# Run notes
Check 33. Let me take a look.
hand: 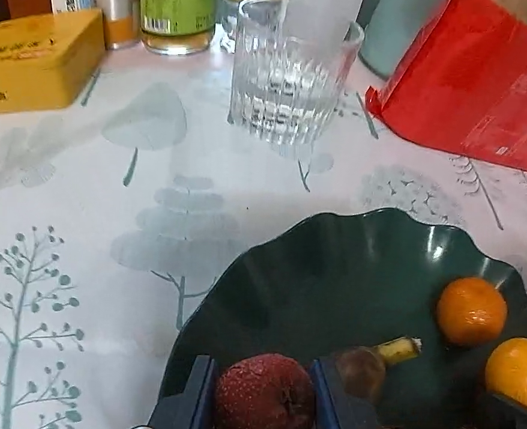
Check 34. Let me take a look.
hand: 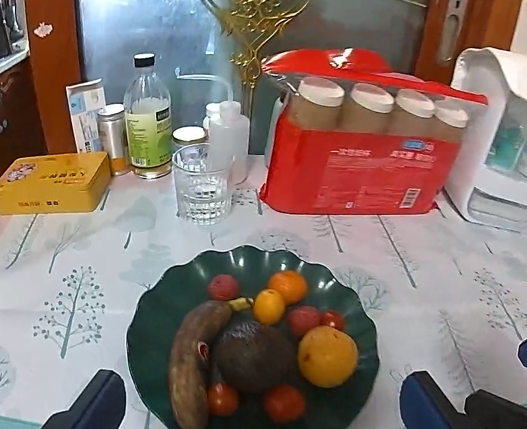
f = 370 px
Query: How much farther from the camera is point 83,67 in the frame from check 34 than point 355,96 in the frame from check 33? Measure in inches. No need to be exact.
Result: 10
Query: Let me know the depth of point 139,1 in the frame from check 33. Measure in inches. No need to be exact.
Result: 12
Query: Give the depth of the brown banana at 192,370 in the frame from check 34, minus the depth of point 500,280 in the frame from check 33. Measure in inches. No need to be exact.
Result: 4
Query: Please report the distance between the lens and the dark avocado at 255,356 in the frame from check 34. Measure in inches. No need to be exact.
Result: 11
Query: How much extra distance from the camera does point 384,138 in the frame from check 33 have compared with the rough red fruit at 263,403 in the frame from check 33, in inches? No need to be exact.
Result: 8
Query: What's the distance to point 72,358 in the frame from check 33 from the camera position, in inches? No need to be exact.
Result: 6
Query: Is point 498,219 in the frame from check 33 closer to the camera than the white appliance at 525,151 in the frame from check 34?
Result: Yes
